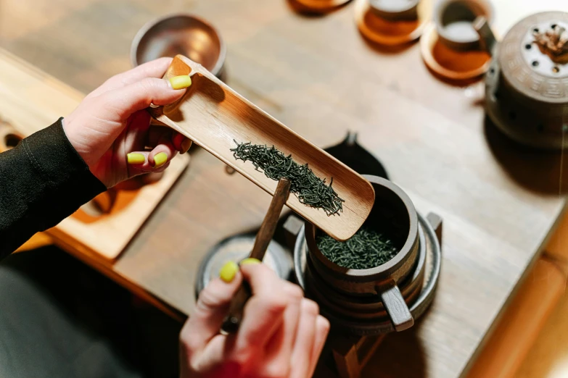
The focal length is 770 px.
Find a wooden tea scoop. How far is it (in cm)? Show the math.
Pixel: (257, 127)
Opposite edges: (165, 77), (365, 216)
Apparent size = sqrt((365 - 165)^2 + (216 - 77)^2) = 244 px
True size: about 18.8 cm
Depth = focal length * true size / apparent size = 770 * 18.8 / 244 = 59.3 cm
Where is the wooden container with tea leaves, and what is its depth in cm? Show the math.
Pixel: (364, 280)
Opposite edges: (320, 308), (437, 216)
Apparent size = sqrt((437 - 320)^2 + (308 - 216)^2) = 149 px
True size: about 11.0 cm
Depth = focal length * true size / apparent size = 770 * 11.0 / 149 = 56.8 cm
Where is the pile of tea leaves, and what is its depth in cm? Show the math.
Pixel: (293, 174)
Opposite edges: (235, 140), (342, 208)
Apparent size = sqrt((342 - 235)^2 + (208 - 140)^2) = 127 px
True size: about 9.6 cm
Depth = focal length * true size / apparent size = 770 * 9.6 / 127 = 58.2 cm
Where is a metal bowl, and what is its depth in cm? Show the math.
Pixel: (180, 42)
Opposite edges: (134, 38), (225, 47)
Apparent size = sqrt((225 - 134)^2 + (47 - 38)^2) = 91 px
True size: about 9.0 cm
Depth = focal length * true size / apparent size = 770 * 9.0 / 91 = 76.2 cm
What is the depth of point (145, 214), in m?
0.710
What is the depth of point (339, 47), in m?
0.776
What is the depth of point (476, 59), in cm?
74.3
